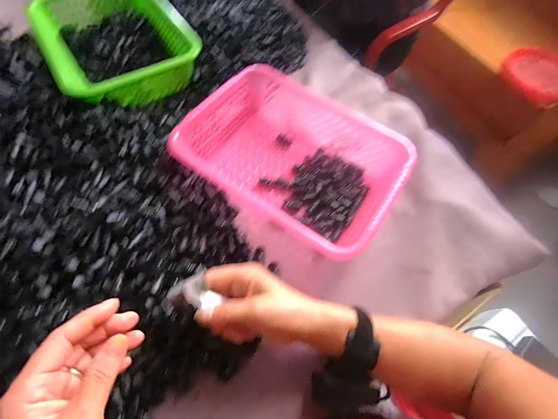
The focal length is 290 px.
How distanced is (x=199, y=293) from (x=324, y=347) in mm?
143

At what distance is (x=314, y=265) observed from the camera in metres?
0.403

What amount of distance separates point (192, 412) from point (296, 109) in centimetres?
45.8

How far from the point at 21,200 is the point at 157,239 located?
19.9 cm

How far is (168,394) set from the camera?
1.062 feet

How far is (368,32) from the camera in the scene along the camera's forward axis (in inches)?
31.68

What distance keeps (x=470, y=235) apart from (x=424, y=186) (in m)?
0.098

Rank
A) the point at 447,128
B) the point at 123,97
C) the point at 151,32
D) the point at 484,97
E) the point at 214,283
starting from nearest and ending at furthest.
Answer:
the point at 214,283
the point at 123,97
the point at 151,32
the point at 484,97
the point at 447,128

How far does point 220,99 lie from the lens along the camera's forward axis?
17.71 inches

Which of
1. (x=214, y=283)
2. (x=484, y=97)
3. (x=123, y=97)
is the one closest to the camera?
(x=214, y=283)

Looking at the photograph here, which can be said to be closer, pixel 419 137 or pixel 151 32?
pixel 419 137

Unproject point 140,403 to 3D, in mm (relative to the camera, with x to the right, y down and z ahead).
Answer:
(-151, 212, 311)

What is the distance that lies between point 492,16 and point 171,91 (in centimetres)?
138.0

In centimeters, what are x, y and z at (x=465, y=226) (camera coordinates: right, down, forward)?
(27.9, 2.6, 42.6)

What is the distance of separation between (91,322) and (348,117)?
1.373ft

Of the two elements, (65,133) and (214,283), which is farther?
(65,133)

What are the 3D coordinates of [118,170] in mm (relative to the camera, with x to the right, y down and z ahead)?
(-228, -56, 404)

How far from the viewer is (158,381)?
32.1 cm

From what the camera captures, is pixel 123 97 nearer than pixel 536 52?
Yes

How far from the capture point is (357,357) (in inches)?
11.71

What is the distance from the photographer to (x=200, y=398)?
1.071ft

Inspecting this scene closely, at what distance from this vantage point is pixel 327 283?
0.396 meters

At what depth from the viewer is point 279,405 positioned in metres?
0.325
